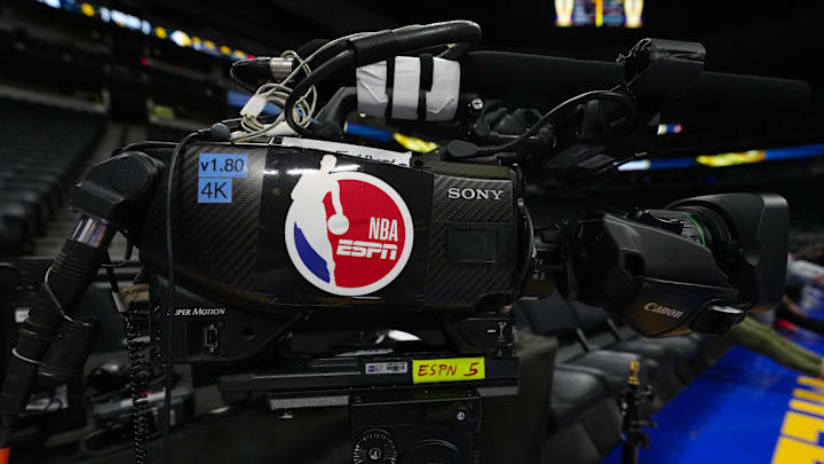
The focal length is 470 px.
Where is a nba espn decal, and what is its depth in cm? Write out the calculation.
Position in the image: (347, 230)
Opposite edges: (303, 174), (389, 282)
Apparent span = √((389 − 303)² + (282 − 174)²) = 138 px
Real span ≈ 13.1 cm
Distance = focal length × real span ÷ apparent span = 470 × 13.1 ÷ 138 = 44.6 cm
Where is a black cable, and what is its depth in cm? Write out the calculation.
Position in the image: (557, 111)
Opposite edges: (478, 150), (624, 94)
Apparent span = √((624 − 478)² + (150 − 94)²) = 156 px
Real span ≈ 15.2 cm
Distance = focal length × real span ÷ apparent span = 470 × 15.2 ÷ 156 = 45.8 cm
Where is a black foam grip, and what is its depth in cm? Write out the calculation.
Position in the image: (66, 282)
Opposite edges: (38, 324), (90, 246)
Apparent span = √((90 − 38)² + (324 − 246)²) = 94 px
Real span ≈ 8.5 cm
Distance = focal length × real span ÷ apparent span = 470 × 8.5 ÷ 94 = 42.5 cm
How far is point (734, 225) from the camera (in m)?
0.558
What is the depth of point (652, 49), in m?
0.430
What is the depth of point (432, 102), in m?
0.516
